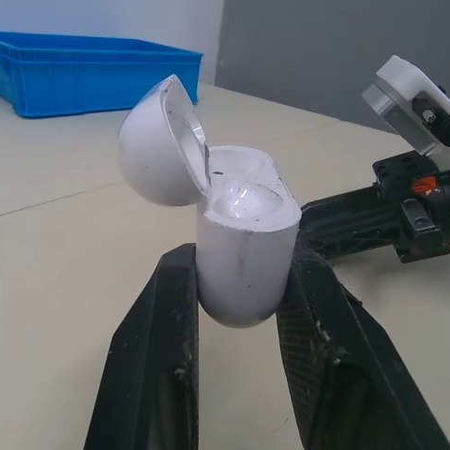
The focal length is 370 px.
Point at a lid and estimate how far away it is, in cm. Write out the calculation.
Location: (164, 154)
Edges: (142, 99), (184, 205)
Size in pixels = √((184 - 142)² + (205 - 99)²) = 114 px
Real size ≈ 2.2 cm
Distance = focal length × real size / size in pixels = 370 × 2.2 / 114 = 7.1 cm
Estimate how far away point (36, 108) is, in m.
0.454
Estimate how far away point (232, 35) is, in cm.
82.9
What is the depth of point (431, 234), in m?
0.189
